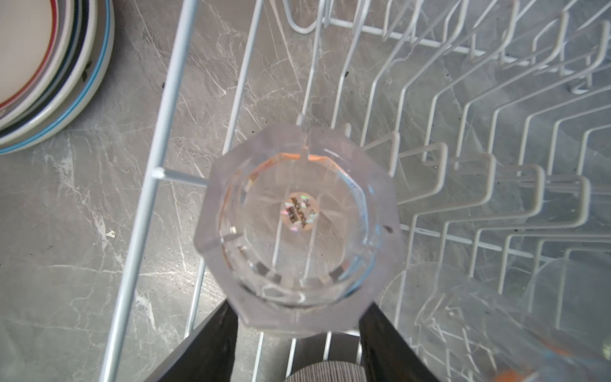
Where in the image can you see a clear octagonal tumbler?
(298, 218)

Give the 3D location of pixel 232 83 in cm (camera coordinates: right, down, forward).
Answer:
(-6.0, -8.7, 19.6)

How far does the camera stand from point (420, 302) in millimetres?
189

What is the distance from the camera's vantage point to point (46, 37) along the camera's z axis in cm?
16.4

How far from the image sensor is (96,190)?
0.617 feet

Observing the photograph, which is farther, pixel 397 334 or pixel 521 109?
pixel 521 109

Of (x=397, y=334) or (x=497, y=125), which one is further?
(x=497, y=125)

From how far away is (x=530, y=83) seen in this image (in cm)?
20.2

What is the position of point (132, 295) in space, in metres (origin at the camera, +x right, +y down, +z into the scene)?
(-0.059, 0.037, 0.076)

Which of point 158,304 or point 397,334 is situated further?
point 158,304

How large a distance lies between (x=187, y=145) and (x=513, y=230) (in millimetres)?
304

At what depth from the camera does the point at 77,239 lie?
0.610ft

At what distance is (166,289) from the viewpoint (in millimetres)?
186

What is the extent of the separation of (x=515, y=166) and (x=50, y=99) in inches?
15.29

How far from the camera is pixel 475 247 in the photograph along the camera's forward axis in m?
0.193

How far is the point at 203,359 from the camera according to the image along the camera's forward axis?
63 mm

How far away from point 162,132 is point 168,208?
0.438 feet

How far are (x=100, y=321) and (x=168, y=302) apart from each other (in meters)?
0.059
